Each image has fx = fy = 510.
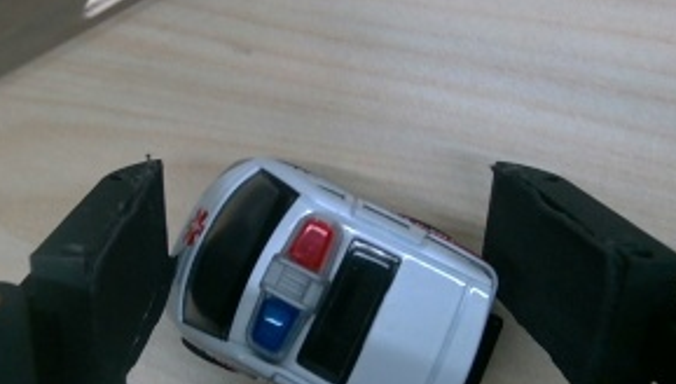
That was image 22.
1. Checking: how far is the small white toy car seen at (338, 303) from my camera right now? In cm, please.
7.5cm
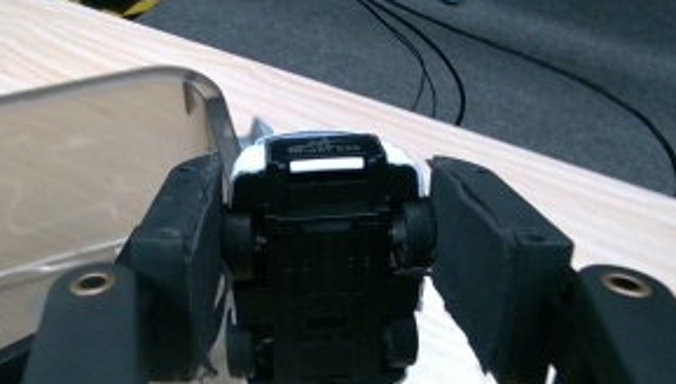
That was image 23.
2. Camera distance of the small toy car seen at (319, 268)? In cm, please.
9.9cm
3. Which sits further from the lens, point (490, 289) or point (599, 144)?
point (599, 144)
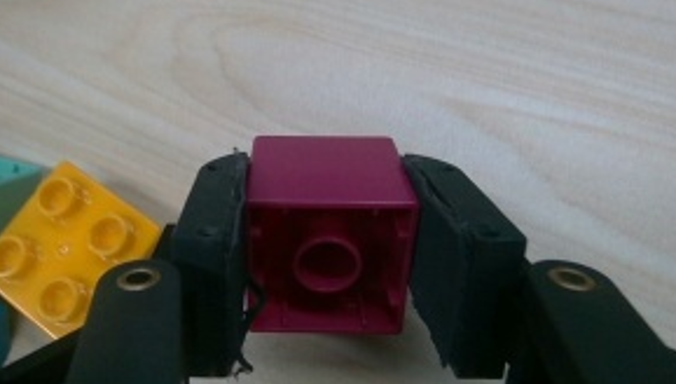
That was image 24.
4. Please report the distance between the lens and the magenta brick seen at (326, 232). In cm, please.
8.6cm
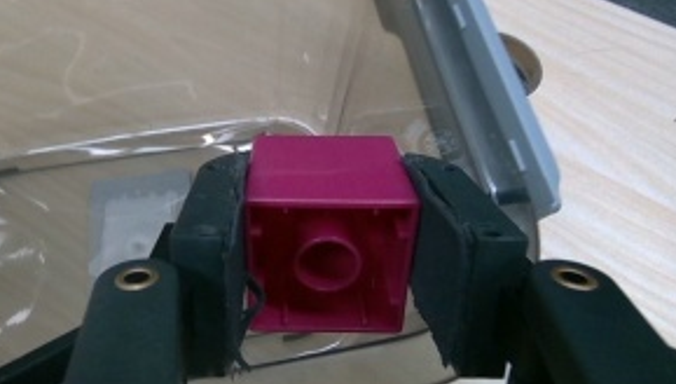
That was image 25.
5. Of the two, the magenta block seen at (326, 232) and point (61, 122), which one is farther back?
point (61, 122)
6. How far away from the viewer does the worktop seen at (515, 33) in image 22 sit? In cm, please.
12.7cm
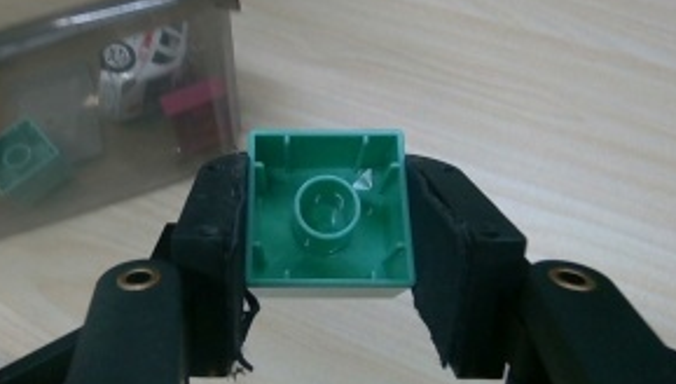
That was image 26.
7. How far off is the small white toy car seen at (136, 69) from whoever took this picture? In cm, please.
16.7cm
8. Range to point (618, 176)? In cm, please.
26.2cm
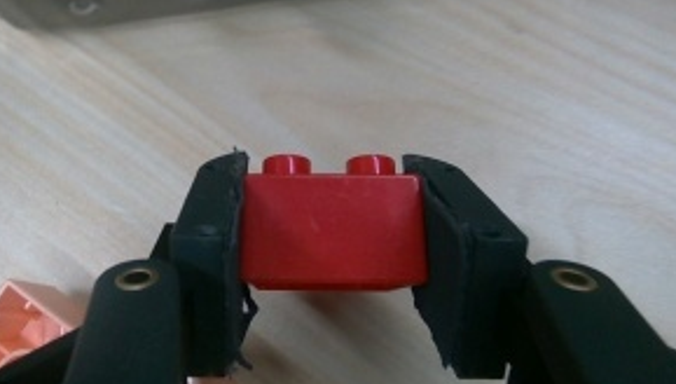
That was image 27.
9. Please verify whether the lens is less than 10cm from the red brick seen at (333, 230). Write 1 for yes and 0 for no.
1
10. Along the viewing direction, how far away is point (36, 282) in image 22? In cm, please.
6.1cm
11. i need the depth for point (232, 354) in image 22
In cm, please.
7.6cm
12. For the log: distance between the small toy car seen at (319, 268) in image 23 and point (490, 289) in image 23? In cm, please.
3.3cm
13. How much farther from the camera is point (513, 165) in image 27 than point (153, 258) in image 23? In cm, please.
7.1cm
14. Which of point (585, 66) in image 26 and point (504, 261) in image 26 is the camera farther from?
point (585, 66) in image 26
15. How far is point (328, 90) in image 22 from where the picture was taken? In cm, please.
12.5cm
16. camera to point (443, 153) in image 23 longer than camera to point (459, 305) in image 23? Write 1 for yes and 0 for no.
1
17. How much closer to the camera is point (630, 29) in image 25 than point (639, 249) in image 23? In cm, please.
5.2cm
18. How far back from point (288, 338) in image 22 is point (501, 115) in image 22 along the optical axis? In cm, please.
4.9cm
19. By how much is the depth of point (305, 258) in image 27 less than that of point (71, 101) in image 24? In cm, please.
6.1cm
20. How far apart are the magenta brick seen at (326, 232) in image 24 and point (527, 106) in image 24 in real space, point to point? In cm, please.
7.9cm
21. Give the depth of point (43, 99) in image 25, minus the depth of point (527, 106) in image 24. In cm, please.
10.4cm
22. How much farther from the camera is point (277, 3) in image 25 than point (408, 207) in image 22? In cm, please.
8.6cm
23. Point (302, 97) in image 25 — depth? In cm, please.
26.7cm
